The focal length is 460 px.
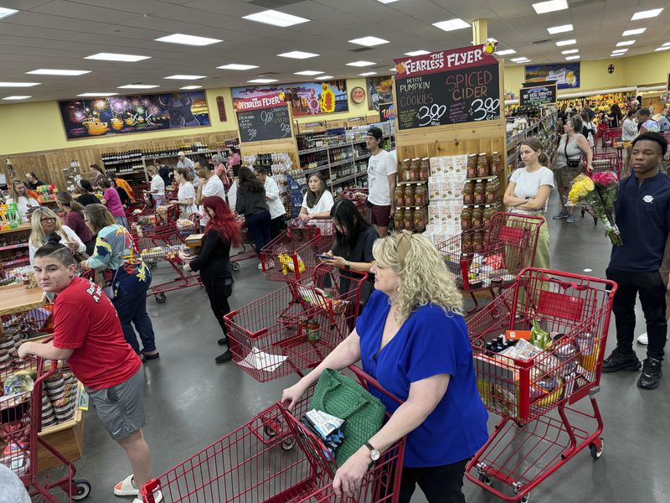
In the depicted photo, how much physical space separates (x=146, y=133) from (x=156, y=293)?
43.0ft

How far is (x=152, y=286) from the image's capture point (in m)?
7.47

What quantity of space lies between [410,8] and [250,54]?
14.9 ft

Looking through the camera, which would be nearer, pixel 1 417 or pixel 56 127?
pixel 1 417

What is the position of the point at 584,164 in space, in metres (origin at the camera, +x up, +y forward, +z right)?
(1.52, 8.12, 4.36)

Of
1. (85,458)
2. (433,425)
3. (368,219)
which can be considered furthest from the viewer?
(368,219)

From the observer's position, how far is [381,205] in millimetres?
6695

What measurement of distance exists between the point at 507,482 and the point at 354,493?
1390 millimetres

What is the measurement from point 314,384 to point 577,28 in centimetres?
1560

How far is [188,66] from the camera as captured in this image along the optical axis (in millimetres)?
12391

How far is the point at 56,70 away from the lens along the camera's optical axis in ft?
34.8

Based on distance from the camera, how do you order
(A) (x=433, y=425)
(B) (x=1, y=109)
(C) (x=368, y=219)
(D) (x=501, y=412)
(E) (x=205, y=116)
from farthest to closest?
(E) (x=205, y=116), (B) (x=1, y=109), (C) (x=368, y=219), (D) (x=501, y=412), (A) (x=433, y=425)

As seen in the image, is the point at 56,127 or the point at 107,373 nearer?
the point at 107,373

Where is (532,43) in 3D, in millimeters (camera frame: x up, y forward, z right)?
(7316, 16297, 6934)

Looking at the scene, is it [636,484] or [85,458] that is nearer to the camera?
[636,484]

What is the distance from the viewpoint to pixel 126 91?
15953mm

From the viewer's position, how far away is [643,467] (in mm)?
2809

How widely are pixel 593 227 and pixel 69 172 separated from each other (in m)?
15.9

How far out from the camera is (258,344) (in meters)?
4.53

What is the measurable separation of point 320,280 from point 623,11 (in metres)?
12.0

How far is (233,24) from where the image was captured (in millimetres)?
8453

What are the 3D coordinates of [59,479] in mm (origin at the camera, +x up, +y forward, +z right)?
(-1633, 3330, -1976)

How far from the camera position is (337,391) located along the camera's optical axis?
1.86 meters
